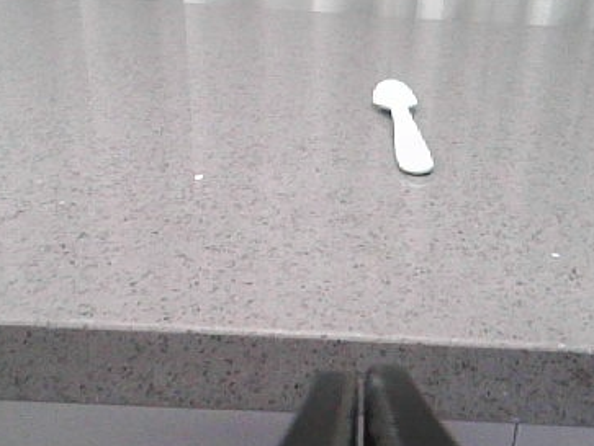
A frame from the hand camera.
Of the two, the surface at (x=532, y=12) and the spoon at pixel (x=406, y=121), the farther is the surface at (x=532, y=12).
Looking through the camera, the surface at (x=279, y=412) is about 0.356 meters away.
Straight-line distance, the surface at (x=228, y=213) to the spoon at pixel (x=406, y=121): 0.174 meters.
The camera sees the surface at (x=190, y=332) at a depth of 0.335 meters.
